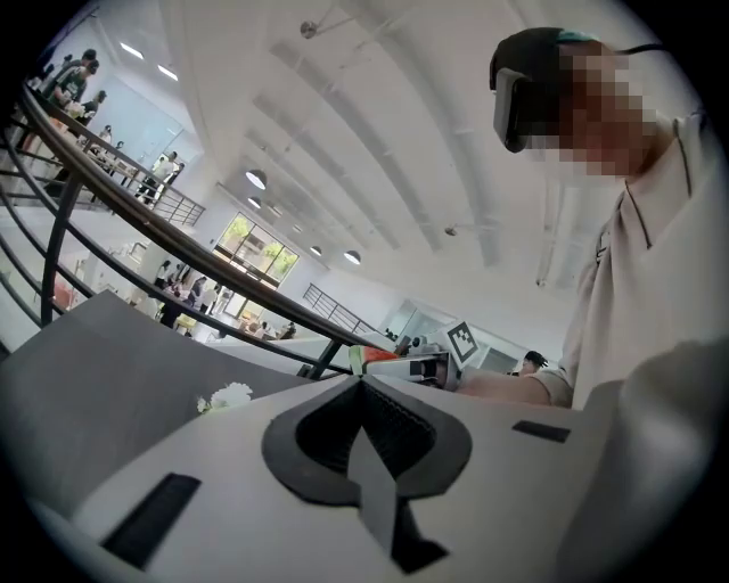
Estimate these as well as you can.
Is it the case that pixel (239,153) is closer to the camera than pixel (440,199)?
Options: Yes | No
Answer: No
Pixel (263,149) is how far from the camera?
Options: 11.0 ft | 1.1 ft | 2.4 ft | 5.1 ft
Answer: 11.0 ft
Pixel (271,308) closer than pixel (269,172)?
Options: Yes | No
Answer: Yes
